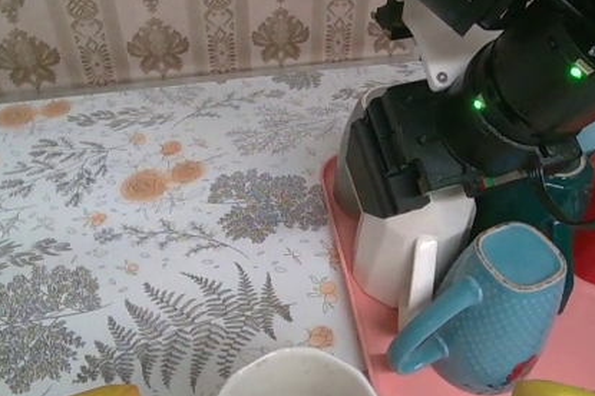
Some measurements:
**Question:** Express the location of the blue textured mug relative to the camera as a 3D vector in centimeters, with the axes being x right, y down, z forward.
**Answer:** (10.3, 5.9, 32.8)

